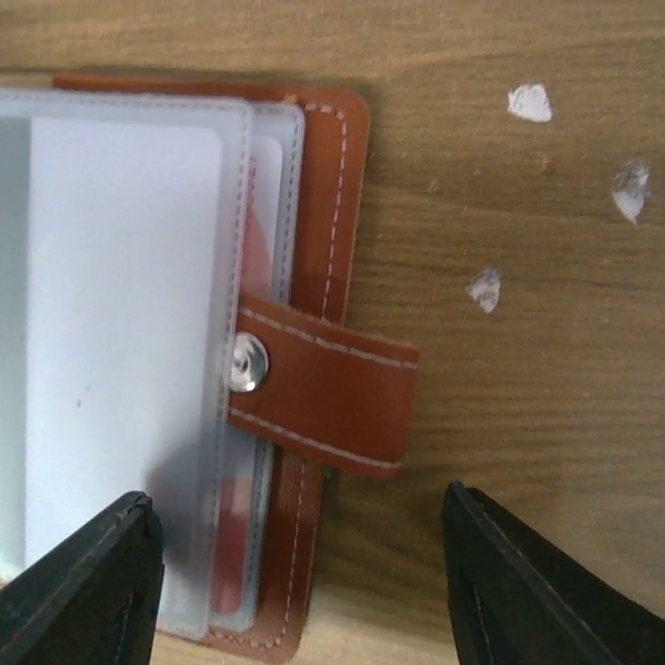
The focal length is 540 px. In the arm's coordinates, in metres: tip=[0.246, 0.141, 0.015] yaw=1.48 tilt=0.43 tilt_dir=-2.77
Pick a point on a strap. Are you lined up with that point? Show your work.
Strap: at (333, 401)
Where the gripper would land: (305, 516)
Gap right in the picture ≈ 0.007 m
Gap up in the picture ≈ 0.023 m
Picture right, in the arm's axes = (cos(yaw), sin(yaw)) = (cos(1.48), sin(1.48)) = (0.091, 0.996)
Picture up, in the arm's axes = (-sin(yaw), cos(yaw)) = (-0.996, 0.091)
Move = gap right × picture right + gap up × picture up = 0.007 × (0.091, 0.996) + 0.023 × (-0.996, 0.091) = (-0.022, 0.009) m
Goal = tip + move = (0.246, 0.141) + (-0.022, 0.009) = (0.224, 0.150) m
Distance to move = √((-0.022)² + 0.009²) = 0.024 m
Lined up (within 0.02 m)? 0.024 ≥ 0.02, so no
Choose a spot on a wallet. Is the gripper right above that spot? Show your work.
Wallet: at (114, 255)
Where the gripper would land: (305, 516)
Gap right in the picture ≈ -0.030 m
Gap up in the picture ≈ 0.046 m
Picture right, in the arm's axes = (cos(yaw), sin(yaw)) = (cos(1.48), sin(1.48)) = (0.091, 0.996)
Picture up, in the arm's axes = (-sin(yaw), cos(yaw)) = (-0.996, 0.091)
Move = gap right × picture right + gap up × picture up = -0.030 × (0.091, 0.996) + 0.046 × (-0.996, 0.091) = (-0.049, -0.026) m
Goal = tip + move = (0.246, 0.141) + (-0.049, -0.026) = (0.197, 0.115) m
Distance to move = √((-0.049)² + (-0.026)²) = 0.055 m
Lined up (within 0.02 m)? 0.055 ≥ 0.02, so no
